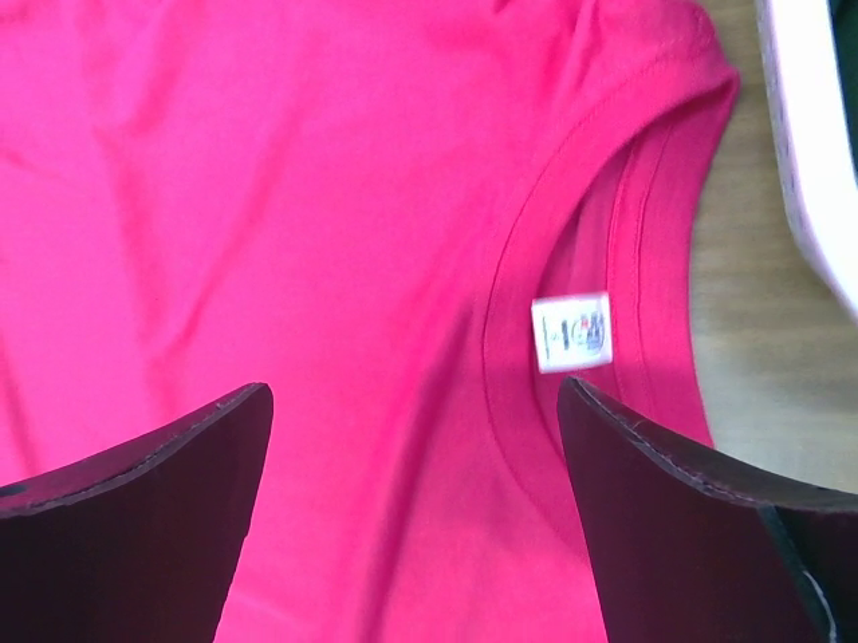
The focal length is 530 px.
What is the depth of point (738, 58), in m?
0.190
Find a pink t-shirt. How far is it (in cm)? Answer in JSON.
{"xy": [323, 200], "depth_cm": 23.5}
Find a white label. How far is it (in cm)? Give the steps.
Pixel: (570, 324)
Edge pixels: (536, 337), (610, 329)
Apparent span = sqrt((610 - 536)^2 + (337 - 329)^2) = 74 px
Real span ≈ 2.8 cm
Distance from the camera = focal length * real span / apparent span = 530 * 2.8 / 74 = 20.1 cm
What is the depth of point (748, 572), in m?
0.060
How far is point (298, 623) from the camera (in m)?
0.249
